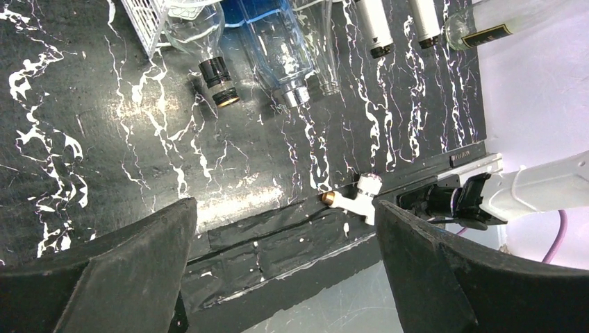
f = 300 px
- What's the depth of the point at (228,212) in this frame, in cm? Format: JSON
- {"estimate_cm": 40.9}
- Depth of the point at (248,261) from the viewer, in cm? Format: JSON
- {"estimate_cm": 42.7}
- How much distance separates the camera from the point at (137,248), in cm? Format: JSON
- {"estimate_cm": 9.3}
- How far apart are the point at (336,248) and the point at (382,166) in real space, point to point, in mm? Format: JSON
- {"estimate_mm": 174}
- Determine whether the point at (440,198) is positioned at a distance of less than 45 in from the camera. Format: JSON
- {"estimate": true}
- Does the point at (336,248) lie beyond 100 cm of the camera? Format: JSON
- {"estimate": false}
